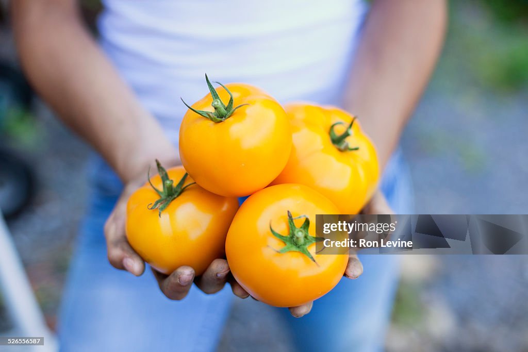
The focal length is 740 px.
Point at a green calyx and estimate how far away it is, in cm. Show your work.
Location: (217, 105)
Endpoints: (180, 98), (247, 104)
Size in the image = √((247 − 180)² + (104 − 98)²) = 67 px
True size ≈ 4.9 cm
Depth = focal length × true size ÷ size in the image = 740 × 4.9 ÷ 67 = 54.1 cm
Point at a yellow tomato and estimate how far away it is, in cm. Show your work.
Location: (234, 139)
Endpoints: (194, 179), (276, 101)
Size in the image = √((276 − 194)² + (179 − 101)²) = 113 px
True size ≈ 8.2 cm
Depth = focal length × true size ÷ size in the image = 740 × 8.2 ÷ 113 = 53.7 cm
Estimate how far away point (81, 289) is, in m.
0.718
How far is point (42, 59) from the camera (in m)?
0.748
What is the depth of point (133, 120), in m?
0.710
